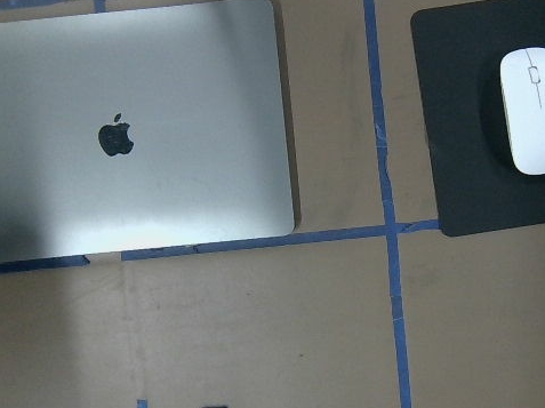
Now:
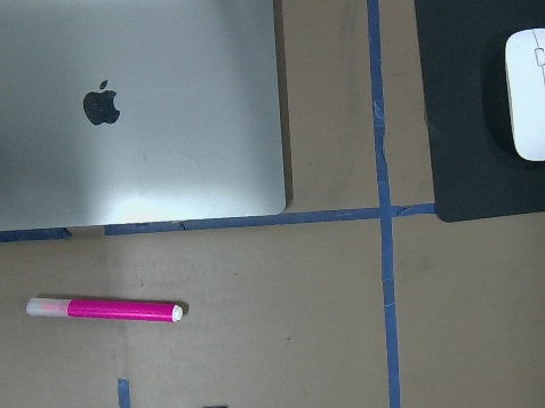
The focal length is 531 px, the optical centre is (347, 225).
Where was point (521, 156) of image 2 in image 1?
[520, 170]
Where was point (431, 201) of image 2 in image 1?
[434, 217]
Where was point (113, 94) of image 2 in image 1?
[127, 126]
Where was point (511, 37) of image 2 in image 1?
[505, 57]
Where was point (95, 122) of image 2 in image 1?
[110, 154]
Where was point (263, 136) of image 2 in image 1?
[270, 161]
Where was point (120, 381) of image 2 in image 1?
[139, 401]
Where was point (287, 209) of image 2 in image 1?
[296, 230]
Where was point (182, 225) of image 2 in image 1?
[195, 249]
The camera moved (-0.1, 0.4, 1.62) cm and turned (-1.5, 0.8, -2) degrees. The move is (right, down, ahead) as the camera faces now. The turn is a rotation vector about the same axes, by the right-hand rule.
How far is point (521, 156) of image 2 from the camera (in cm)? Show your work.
Same point in image 1: (520, 170)
Lens distortion: small
Without the rotation = (520, 170) rotated by (1.5, -0.8, 2) degrees = (514, 162)
Shift in x = 514 - 521 = -7 px, too small to triangulate
Estimated depth ≈ 45.0 cm
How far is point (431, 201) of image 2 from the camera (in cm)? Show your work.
Same point in image 1: (434, 217)
Lens distortion: small
Without the rotation = (434, 217) rotated by (1.5, -0.8, 2) degrees = (427, 206)
Shift in y = 206 - 201 = 5 px, too small to triangulate
Estimated depth ≈ 46.9 cm
